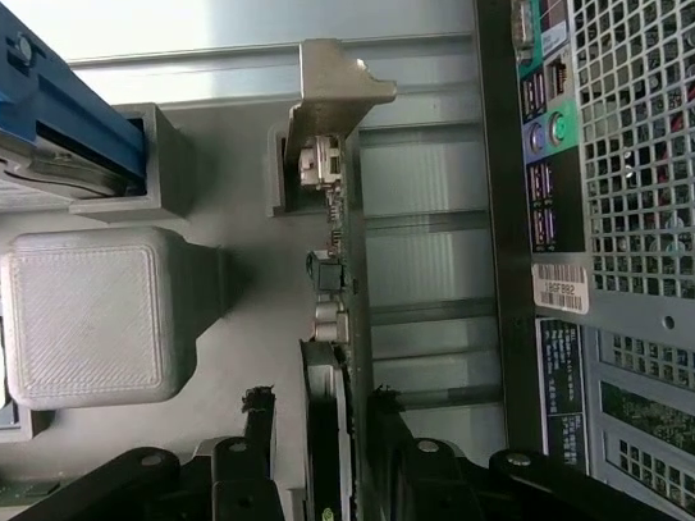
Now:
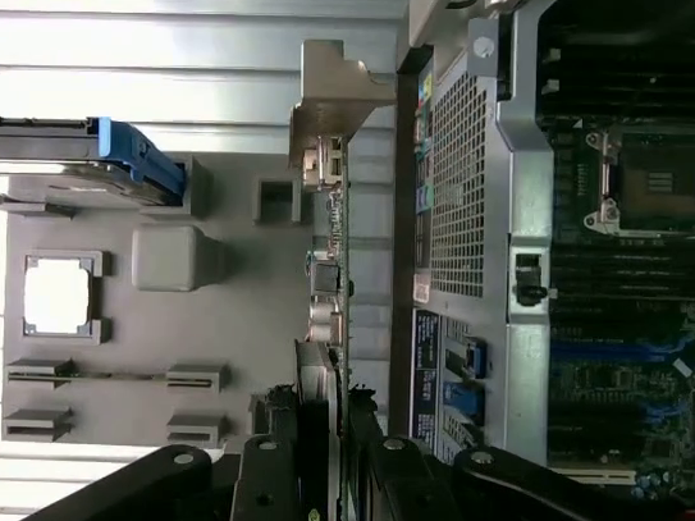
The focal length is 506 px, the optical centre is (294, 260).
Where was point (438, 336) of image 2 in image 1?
[579, 359]
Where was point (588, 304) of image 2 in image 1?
out of view
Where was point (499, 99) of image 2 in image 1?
out of view
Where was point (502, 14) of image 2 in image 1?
out of view
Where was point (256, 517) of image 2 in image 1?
on the gripper
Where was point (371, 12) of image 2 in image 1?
out of view
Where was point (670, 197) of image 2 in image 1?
out of view
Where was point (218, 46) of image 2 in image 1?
out of view
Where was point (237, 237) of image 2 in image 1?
[240, 235]
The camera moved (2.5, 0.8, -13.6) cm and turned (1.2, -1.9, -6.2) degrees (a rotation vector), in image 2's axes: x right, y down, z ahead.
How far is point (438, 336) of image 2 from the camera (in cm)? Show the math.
Same point in image 1: (579, 359)
Lens distortion: small
Corrected for the turn = (579, 359) rotated by (-1.2, 1.9, 6.2) degrees = (590, 404)
Shift in x = 590 - 438 = 152 px
Pixels from centre = 590 - 294 = 296 px
Depth = (focal length * move right - pixels from centre * move ahead) / shift = (506 * 2.5 - 296 * (-13.6)) / 152 = (1265 - (-4025.6)) / 152 = 5290.6 / 152 = 34.8 cm
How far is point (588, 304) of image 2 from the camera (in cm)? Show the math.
Same point in image 1: out of view, so can't triangulate
Depth: about 34.3 cm
